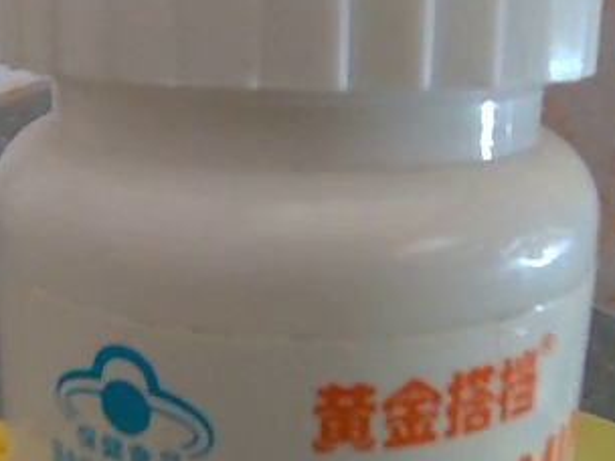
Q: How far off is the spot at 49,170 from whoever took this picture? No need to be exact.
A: 2 inches
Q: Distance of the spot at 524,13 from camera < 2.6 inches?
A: Yes
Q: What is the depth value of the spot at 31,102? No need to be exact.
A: 26 inches
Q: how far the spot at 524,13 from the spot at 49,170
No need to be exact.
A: 1 inch
